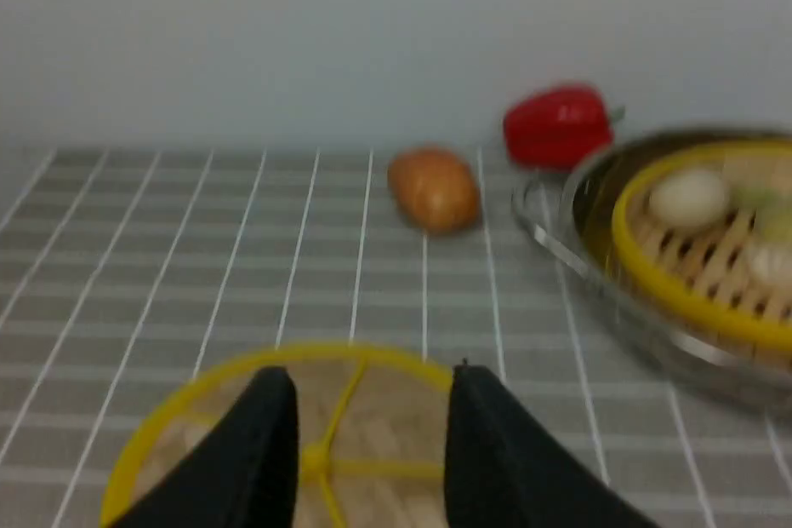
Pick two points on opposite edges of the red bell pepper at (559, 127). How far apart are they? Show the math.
True span ≈ 8.3 cm
Edges: (509, 153), (604, 106)
Span in the image = √((604 - 509)² + (153 - 106)²) = 106 px
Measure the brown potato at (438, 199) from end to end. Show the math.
True span ≈ 6.7 cm
Edges: (417, 149), (452, 231)
Span in the image = √((452 - 417)² + (231 - 149)²) = 89 px
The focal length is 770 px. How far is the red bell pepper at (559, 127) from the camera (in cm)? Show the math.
Distance from the camera = focal length · true span / span in the image = 770 · 8.3 / 106 = 60.3 cm
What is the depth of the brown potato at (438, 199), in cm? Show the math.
Distance from the camera = focal length · true span / span in the image = 770 · 6.7 / 89 = 58.0 cm
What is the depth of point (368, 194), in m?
0.621
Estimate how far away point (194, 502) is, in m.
0.078
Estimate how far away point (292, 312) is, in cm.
50.6
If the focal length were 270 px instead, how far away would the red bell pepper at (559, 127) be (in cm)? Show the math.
Distance from the camera = focal length · true span / span in the image = 270 · 8.3 / 106 = 21.1 cm
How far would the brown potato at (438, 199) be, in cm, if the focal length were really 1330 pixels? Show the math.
Distance from the camera = focal length · true span / span in the image = 1330 · 6.7 / 89 = 100.1 cm
